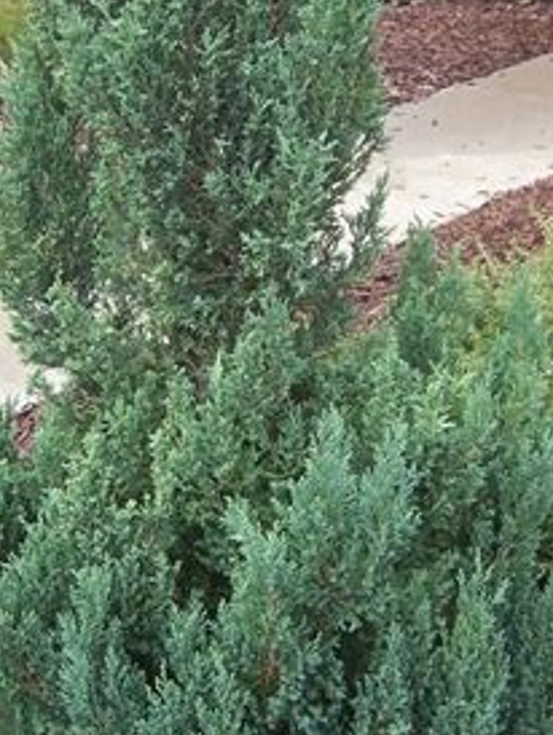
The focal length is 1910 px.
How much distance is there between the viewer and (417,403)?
2.89 m

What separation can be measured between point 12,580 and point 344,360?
641mm

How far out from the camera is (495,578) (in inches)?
117

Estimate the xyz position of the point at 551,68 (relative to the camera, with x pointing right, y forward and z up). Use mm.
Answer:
(1337, 9250, 1453)

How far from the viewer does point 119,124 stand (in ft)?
9.29

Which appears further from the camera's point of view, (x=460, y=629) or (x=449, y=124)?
(x=449, y=124)

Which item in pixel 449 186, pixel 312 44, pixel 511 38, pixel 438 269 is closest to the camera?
pixel 312 44

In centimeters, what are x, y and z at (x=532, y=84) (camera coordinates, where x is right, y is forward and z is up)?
(120, 888, 132)

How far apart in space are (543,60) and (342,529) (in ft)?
23.2

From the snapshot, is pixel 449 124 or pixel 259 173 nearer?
pixel 259 173

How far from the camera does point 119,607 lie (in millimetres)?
2883

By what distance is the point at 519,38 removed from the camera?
32.3 ft

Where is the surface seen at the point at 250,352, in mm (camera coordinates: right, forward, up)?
(-38, 2814, 22)

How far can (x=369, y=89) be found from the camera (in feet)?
9.44

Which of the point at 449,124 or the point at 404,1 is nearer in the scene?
the point at 449,124

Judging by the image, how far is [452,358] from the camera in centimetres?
313

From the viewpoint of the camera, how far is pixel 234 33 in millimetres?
2781

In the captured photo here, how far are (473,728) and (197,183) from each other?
0.90 m

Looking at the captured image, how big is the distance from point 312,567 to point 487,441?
1.18 ft

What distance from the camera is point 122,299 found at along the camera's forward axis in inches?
119

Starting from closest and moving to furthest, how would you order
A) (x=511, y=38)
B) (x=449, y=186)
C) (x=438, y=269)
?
(x=438, y=269), (x=449, y=186), (x=511, y=38)

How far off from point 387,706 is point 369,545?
0.24 m

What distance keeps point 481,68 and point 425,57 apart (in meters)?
0.31
